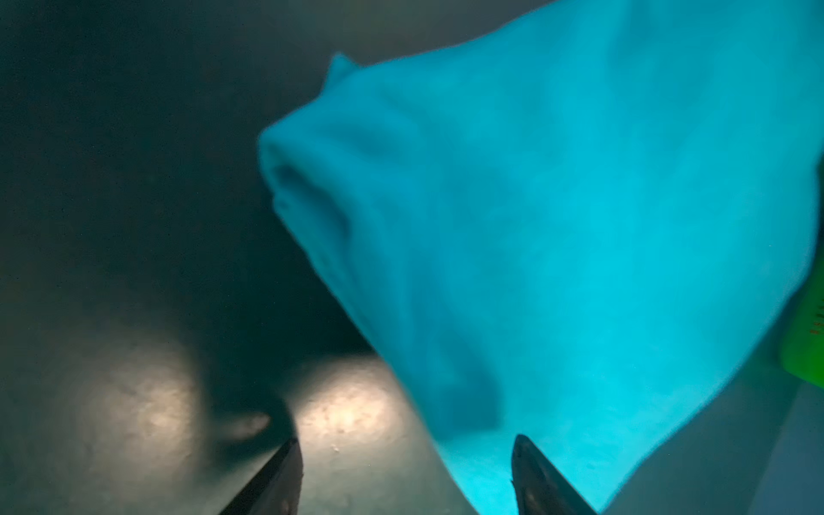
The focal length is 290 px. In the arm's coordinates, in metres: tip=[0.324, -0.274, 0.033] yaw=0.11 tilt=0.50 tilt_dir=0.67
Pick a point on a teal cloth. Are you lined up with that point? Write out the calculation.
Teal cloth: pixel (556, 224)
Spot straight below the gripper: (382, 394)
Offset right in the image ≈ 0.056 m
Offset up in the image ≈ 0.062 m
Image right, in the arm's axes = (cos(yaw), sin(yaw)) = (cos(0.11), sin(0.11)) = (0.994, 0.110)
Image up, in the arm's axes = (-sin(yaw), cos(yaw)) = (-0.110, 0.994)
Move = offset right * image right + offset up * image up = 0.056 * (0.994, 0.110) + 0.062 * (-0.110, 0.994) = (0.049, 0.068) m
Goal = tip + move = (0.324, -0.274) + (0.049, 0.068) = (0.373, -0.206) m
Length of the move = sqrt(0.049^2 + 0.068^2) = 0.084 m
Lined up (within 0.02 m)? 0.084 >= 0.02, so no
